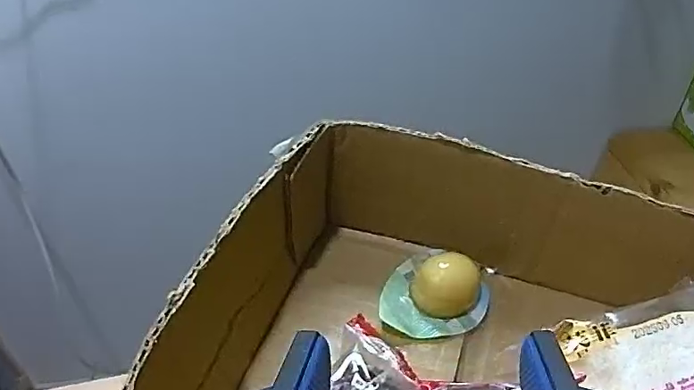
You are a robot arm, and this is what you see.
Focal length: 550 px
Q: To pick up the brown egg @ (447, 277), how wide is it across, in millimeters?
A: approx. 28 millimeters
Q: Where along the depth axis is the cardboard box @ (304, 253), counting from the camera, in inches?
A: approx. 9.4 inches
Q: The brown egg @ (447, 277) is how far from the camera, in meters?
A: approx. 0.221 meters
